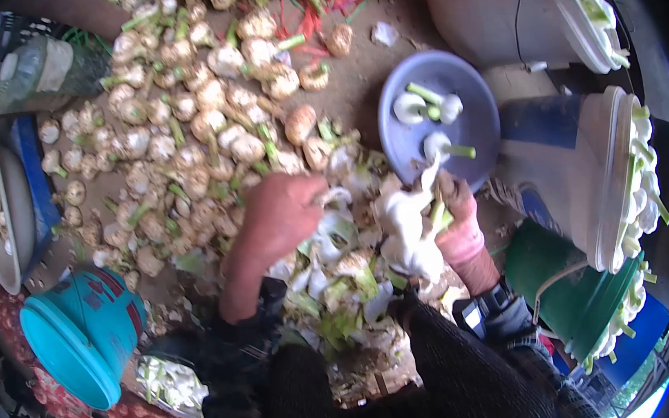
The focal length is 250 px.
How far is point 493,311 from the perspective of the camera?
0.266 m

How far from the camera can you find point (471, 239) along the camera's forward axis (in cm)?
27.7

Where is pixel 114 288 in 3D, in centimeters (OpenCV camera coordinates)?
(-46.4, 16.2, 35.5)

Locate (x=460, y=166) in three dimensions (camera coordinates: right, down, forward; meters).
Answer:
(0.242, -0.083, 0.434)

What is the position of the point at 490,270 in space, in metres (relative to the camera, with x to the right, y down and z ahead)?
(0.210, 0.079, 0.279)

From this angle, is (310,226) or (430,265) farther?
(430,265)

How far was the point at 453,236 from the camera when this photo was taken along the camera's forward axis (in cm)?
28.0

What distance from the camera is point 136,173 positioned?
30.6cm

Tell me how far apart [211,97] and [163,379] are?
24.27 inches

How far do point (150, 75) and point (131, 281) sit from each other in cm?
39.1

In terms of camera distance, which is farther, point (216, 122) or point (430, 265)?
point (430, 265)

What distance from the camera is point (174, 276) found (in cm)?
40.8

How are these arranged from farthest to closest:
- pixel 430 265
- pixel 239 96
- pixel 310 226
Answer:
pixel 430 265 → pixel 239 96 → pixel 310 226

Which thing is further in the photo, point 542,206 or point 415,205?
point 542,206

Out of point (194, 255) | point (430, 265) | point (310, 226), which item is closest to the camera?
point (310, 226)

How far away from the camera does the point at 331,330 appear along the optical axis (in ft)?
1.142

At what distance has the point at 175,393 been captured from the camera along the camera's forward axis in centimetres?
39.1

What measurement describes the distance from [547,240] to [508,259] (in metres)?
0.135

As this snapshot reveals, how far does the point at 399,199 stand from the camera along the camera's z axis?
0.234 meters

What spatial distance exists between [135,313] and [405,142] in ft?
2.107

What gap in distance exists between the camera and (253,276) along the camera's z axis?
21.0 centimetres

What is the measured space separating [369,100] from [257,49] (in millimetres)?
200

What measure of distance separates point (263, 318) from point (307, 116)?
0.873 feet
